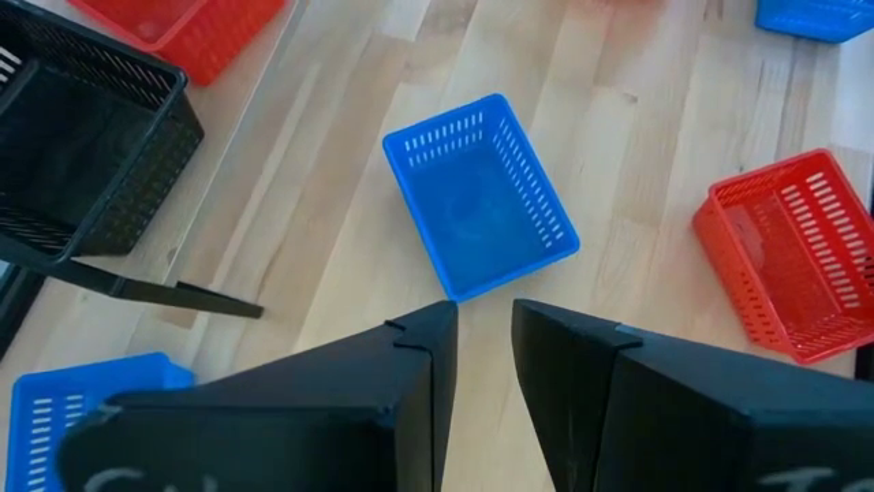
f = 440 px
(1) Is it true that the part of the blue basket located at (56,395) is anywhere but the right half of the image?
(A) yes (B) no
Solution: A
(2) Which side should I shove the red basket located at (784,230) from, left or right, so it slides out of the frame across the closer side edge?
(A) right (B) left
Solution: B
